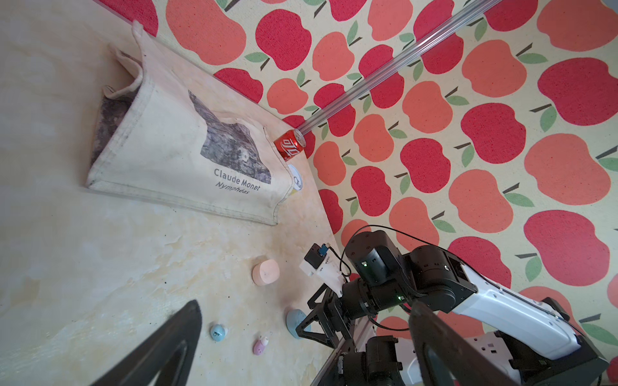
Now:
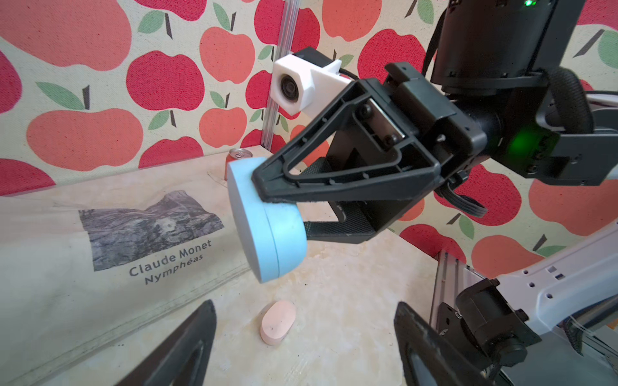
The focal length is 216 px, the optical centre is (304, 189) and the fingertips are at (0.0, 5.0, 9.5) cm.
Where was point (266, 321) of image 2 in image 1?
[263, 267]
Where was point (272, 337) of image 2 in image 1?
[262, 279]
